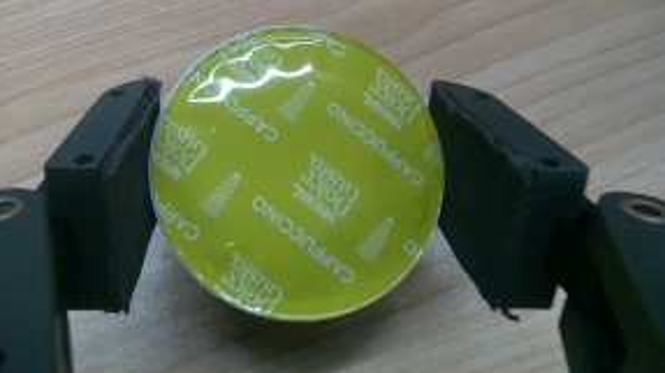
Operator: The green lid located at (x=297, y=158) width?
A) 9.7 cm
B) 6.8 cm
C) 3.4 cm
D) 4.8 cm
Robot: D
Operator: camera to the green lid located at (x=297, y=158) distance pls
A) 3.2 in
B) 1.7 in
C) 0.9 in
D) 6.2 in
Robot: A
